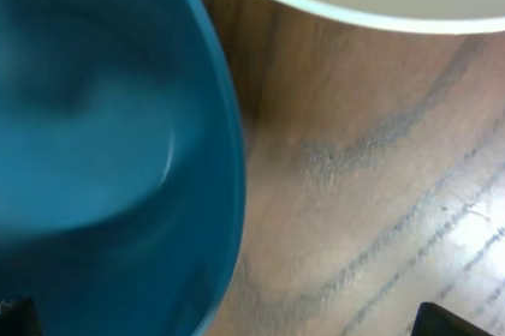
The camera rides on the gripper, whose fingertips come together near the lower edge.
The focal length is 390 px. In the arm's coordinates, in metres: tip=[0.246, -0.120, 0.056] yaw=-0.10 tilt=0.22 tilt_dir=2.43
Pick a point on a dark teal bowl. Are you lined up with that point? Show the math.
Dark teal bowl: at (40, 148)
Where the gripper would land: (251, 223)
Error right in the picture ~ -0.092 m
Error up in the picture ~ 0.029 m
Picture right, in the arm's axes = (cos(yaw), sin(yaw)) = (cos(-0.10), sin(-0.10)) = (0.995, -0.100)
Picture up, in the arm's axes = (-sin(yaw), cos(yaw)) = (0.100, 0.995)
Move = error right * picture right + error up * picture up = -0.092 * (0.995, -0.100) + 0.029 * (0.100, 0.995) = (-0.089, 0.038) m
New position = tip + move = (0.246, -0.120) + (-0.089, 0.038) = (0.157, -0.082) m
Length of the move = sqrt((-0.089)**2 + 0.038**2) = 0.097 m
Lined up (within 0.02 m)? 0.097 >= 0.02, so no
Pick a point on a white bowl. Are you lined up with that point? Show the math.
White bowl: at (361, 6)
Where the gripper would land: (251, 223)
Error right in the picture ~ 0.026 m
Error up in the picture ~ 0.073 m
Picture right, in the arm's axes = (cos(yaw), sin(yaw)) = (cos(-0.10), sin(-0.10)) = (0.995, -0.100)
Picture up, in the arm's axes = (-sin(yaw), cos(yaw)) = (0.100, 0.995)
Move = error right * picture right + error up * picture up = 0.026 * (0.995, -0.100) + 0.073 * (0.100, 0.995) = (0.033, 0.070) m
New position = tip + move = (0.246, -0.120) + (0.033, 0.070) = (0.279, -0.050) m
Length of the move = sqrt(0.033**2 + 0.070**2) = 0.077 m
Lined up (within 0.02 m)? 0.077 >= 0.02, so no
